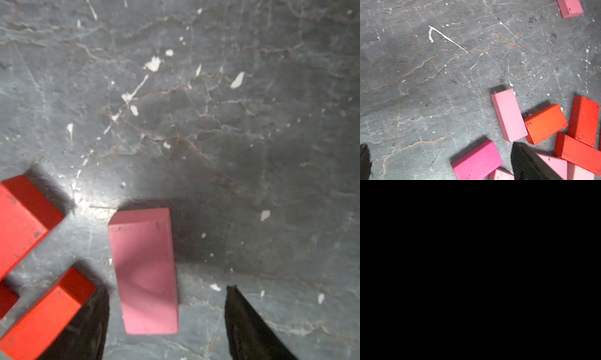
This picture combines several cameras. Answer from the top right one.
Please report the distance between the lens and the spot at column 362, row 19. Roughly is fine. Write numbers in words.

Twenty centimetres

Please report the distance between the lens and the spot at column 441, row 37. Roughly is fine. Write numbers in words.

Twenty-four centimetres

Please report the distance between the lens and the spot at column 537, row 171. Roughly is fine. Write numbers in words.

Eight centimetres

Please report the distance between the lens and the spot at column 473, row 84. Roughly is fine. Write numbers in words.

Twenty-five centimetres

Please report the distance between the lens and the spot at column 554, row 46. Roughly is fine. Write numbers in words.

Thirty centimetres

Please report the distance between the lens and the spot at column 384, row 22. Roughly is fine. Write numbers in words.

Twenty-one centimetres

